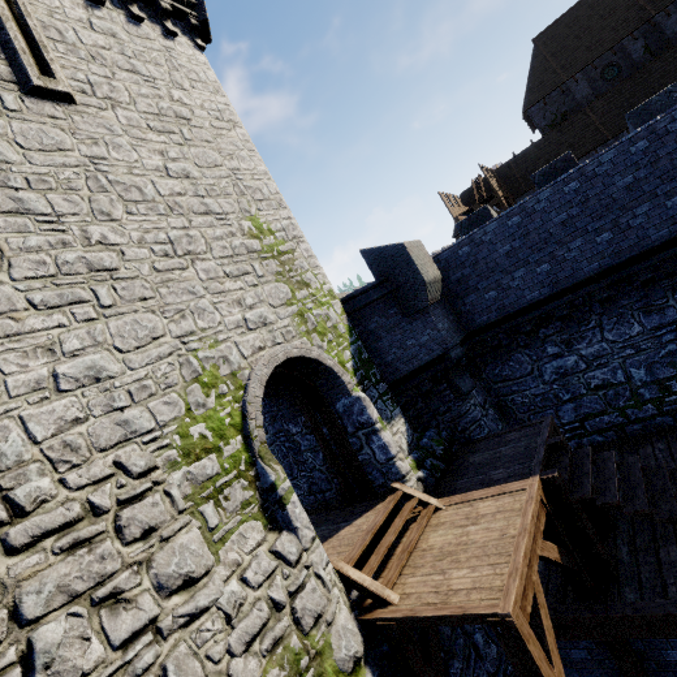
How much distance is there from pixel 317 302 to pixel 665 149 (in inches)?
340

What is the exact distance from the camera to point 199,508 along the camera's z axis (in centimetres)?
579

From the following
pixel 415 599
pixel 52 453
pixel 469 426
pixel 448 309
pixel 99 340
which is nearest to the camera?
pixel 52 453

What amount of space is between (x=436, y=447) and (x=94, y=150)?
31.8ft

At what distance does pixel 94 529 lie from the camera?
4.52 meters

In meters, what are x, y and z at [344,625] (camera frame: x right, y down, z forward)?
(0.06, 4.10, 6.24)

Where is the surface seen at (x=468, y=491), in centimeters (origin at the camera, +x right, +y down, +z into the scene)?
(261, 308, 885)

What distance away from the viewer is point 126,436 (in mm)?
5424

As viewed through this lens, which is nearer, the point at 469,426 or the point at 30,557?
the point at 30,557

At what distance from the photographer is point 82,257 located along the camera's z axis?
5.96 m

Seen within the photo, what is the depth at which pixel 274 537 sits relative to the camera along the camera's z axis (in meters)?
6.41

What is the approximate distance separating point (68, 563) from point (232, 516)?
2.26 m

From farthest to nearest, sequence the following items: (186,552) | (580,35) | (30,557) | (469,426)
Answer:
(580,35), (469,426), (186,552), (30,557)

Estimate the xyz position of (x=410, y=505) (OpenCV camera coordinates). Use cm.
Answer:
(142, 332, 865)

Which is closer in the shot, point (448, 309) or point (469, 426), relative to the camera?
point (469, 426)

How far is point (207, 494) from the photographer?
596 cm

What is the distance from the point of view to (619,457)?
11.3 meters

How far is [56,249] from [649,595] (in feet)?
34.7

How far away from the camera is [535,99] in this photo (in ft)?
110

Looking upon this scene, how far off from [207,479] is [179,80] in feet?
30.7

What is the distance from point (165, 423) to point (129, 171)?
474cm

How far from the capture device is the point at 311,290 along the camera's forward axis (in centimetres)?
1008

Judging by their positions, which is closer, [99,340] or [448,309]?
[99,340]
